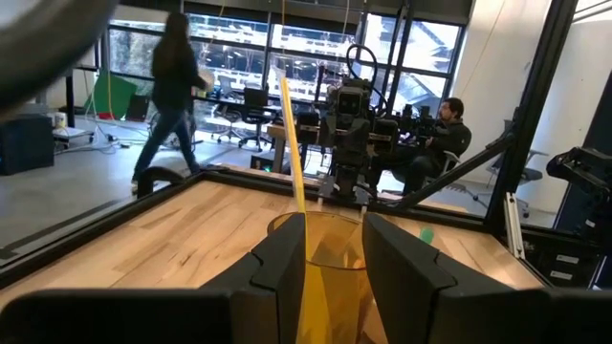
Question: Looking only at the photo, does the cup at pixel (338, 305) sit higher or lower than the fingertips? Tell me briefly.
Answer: The cup at pixel (338, 305) is lower in the photo.

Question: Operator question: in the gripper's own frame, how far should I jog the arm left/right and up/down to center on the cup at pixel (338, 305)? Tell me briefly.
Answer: Move 0.4in to the right and 3.7in down.

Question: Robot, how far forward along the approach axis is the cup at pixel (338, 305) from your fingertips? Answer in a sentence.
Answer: Depth-wise, along the approach, the cup at pixel (338, 305) lies in front of the fingers by 2.6in.

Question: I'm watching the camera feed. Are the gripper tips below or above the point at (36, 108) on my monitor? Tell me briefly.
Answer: In the photo, the gripper tips are below the point at (36, 108).

